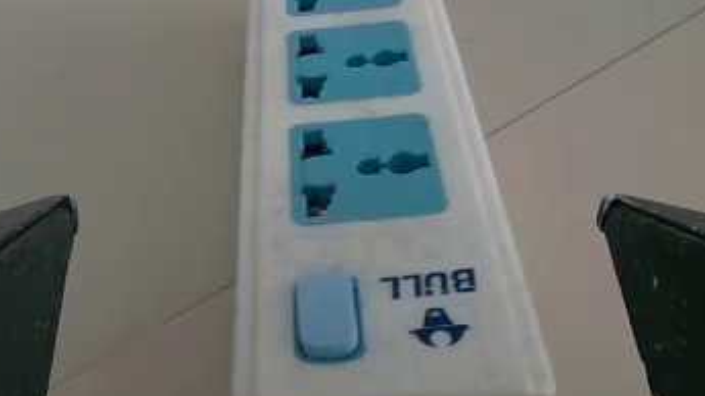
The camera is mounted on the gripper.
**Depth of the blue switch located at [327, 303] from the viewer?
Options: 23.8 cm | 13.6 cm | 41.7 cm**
13.6 cm

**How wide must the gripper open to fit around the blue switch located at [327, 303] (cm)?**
1.1 cm

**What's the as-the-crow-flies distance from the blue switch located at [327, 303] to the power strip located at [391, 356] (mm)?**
14 mm

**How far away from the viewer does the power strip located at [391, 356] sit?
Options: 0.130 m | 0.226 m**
0.130 m

